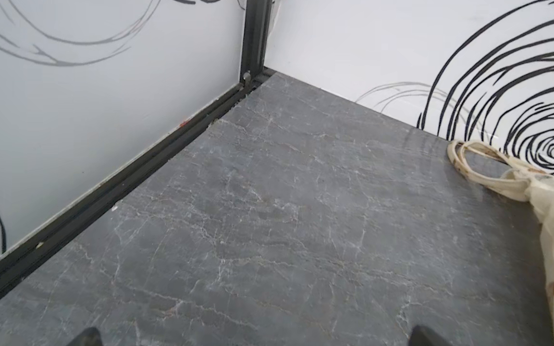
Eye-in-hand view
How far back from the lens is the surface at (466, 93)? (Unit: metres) 0.428 m
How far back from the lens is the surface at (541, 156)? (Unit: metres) 0.426 m
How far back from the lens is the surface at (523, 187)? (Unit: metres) 0.376 m
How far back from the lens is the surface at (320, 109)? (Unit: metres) 0.455 m
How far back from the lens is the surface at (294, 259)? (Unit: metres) 0.277 m
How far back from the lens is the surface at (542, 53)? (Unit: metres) 0.375 m
